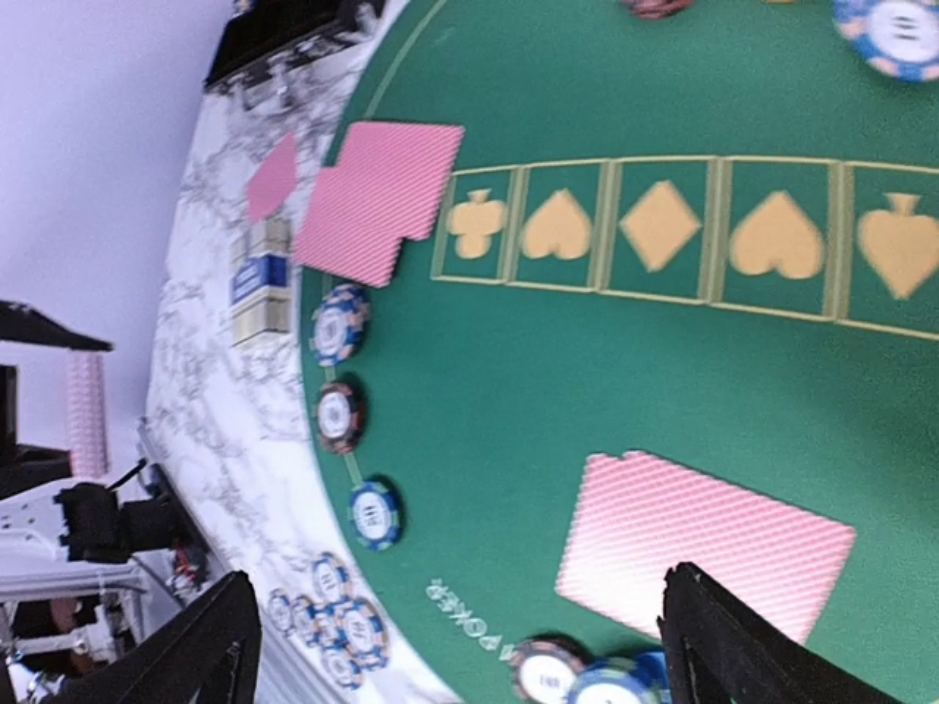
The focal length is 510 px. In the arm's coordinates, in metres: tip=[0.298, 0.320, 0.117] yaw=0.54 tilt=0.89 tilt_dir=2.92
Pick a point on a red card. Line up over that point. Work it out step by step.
Red card: pixel (650, 514)
Where the gripper would land: (647, 510)
Gap right in the picture ≈ 0.001 m
Gap up in the picture ≈ -0.002 m
Picture right, in the arm's axes = (cos(yaw), sin(yaw)) = (cos(0.54), sin(0.54)) = (0.858, 0.514)
Picture up, in the arm's axes = (-sin(yaw), cos(yaw)) = (-0.514, 0.858)
Move = gap right * picture right + gap up * picture up = 0.001 * (0.858, 0.514) + (-0.002) * (-0.514, 0.858) = (0.002, -0.001) m
Goal = tip + move = (0.298, 0.320) + (0.002, -0.001) = (0.300, 0.319) m
Length of the move = sqrt(0.002^2 + (-0.001)^2) = 0.002 m
Lined up to begin with (within 0.02 m)? 0.002 < 0.02, so yes
